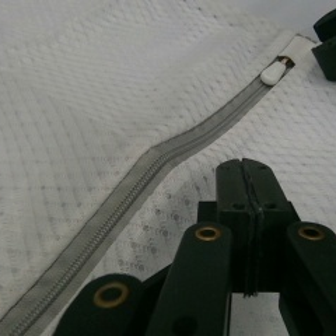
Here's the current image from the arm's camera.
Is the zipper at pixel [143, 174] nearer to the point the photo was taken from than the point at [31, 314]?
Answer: no
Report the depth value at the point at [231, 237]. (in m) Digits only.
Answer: 0.068
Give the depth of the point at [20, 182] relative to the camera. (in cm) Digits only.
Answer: 13.7
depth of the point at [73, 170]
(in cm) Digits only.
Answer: 13.7
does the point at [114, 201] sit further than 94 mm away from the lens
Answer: yes
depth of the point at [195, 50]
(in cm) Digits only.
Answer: 18.7
